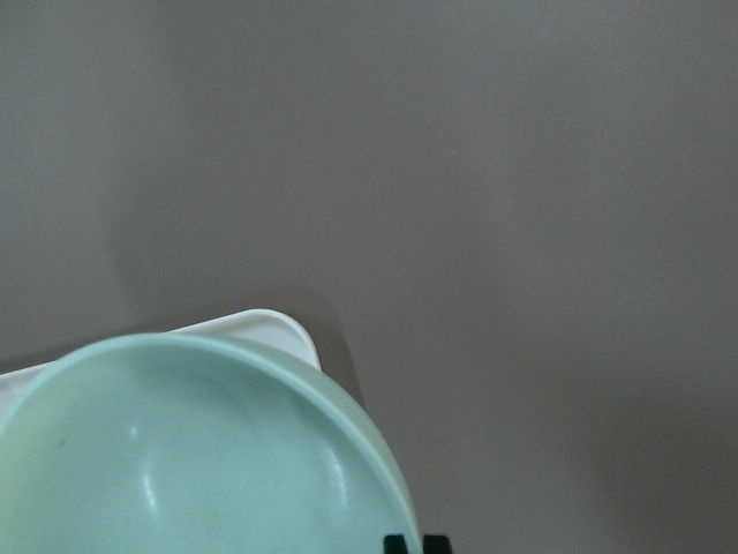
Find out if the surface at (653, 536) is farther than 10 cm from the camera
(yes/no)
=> yes
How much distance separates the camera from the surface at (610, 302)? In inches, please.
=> 11.0 in
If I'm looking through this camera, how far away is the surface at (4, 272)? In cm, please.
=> 37.6 cm
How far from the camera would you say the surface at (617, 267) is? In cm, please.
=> 27.8 cm
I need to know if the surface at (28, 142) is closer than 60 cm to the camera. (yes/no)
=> yes
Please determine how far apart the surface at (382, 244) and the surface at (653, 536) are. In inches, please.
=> 8.5 in
